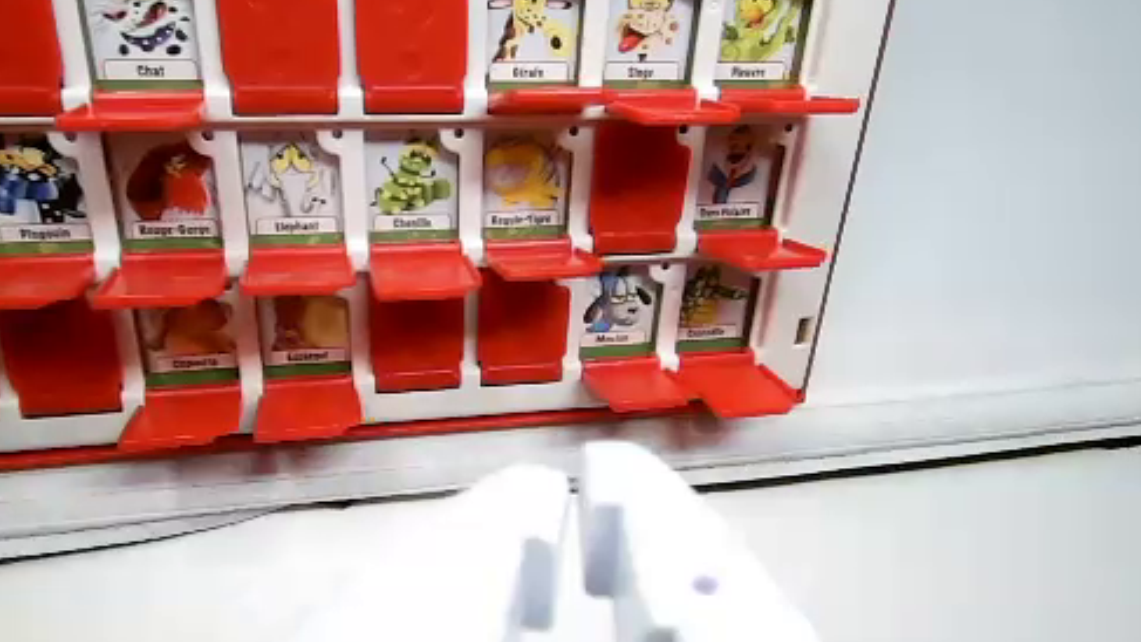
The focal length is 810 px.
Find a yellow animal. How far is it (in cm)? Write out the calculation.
Location: (521, 172)
Opposite edges: (486, 172), (558, 172)
Size in pixels = 558 - 486 = 72 px
Actual size: about 2.1 cm
Distance = focal length * actual size / size in pixels = 810 * 2.1 / 72 = 23.6 cm
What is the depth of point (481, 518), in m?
0.09
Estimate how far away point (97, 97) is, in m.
0.20
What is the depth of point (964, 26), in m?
0.24
